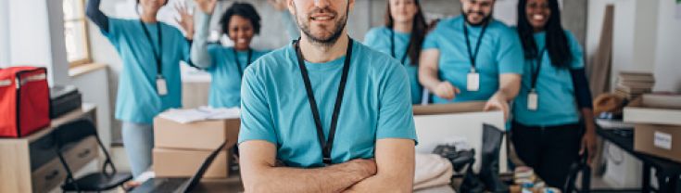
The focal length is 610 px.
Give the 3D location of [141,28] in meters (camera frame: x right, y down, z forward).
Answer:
(-1.19, -0.41, 3.67)

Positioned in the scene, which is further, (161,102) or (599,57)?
(599,57)

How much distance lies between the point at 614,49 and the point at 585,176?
1746 mm

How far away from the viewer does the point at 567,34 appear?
347 cm

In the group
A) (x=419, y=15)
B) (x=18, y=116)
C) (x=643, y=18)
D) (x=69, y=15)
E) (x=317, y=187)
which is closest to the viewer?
(x=317, y=187)

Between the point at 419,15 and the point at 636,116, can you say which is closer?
the point at 636,116

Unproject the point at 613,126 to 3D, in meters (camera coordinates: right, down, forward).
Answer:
(1.82, 0.20, 4.07)

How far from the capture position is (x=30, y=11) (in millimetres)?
3979

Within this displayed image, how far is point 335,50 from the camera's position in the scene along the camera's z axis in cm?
177

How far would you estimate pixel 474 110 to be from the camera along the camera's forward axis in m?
2.83

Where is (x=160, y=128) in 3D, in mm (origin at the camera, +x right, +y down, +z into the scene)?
(-812, 144, 2768)

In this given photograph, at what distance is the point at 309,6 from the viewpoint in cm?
169

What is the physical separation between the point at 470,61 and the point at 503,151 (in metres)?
0.77

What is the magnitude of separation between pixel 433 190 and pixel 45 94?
7.71 feet

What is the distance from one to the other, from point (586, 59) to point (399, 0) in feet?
9.46

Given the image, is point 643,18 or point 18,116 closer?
point 18,116

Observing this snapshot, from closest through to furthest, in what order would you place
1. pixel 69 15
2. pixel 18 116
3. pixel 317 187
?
pixel 317 187 → pixel 18 116 → pixel 69 15

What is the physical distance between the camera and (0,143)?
3156 mm

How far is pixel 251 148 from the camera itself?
68.3 inches

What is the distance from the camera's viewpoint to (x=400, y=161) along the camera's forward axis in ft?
5.71

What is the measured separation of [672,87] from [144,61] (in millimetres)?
3445

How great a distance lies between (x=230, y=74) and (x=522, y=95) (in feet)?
5.79

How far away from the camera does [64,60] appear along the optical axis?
435cm
